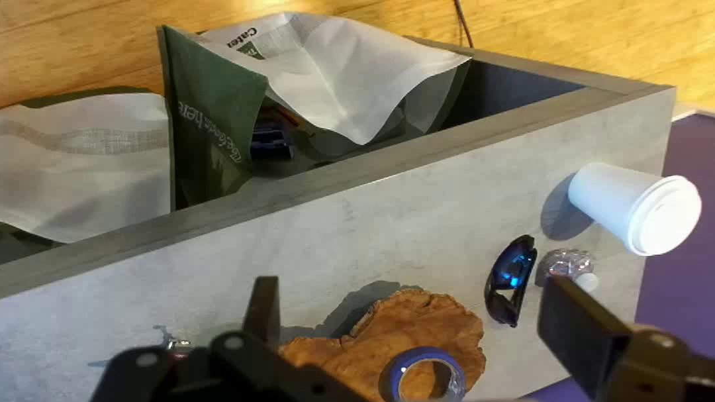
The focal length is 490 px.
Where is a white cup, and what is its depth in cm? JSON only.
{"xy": [643, 204], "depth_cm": 51.2}
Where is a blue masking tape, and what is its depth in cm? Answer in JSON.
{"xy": [426, 353], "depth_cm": 63.4}
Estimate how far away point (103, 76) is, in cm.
110.0
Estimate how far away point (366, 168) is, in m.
0.555
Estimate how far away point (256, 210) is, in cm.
51.9
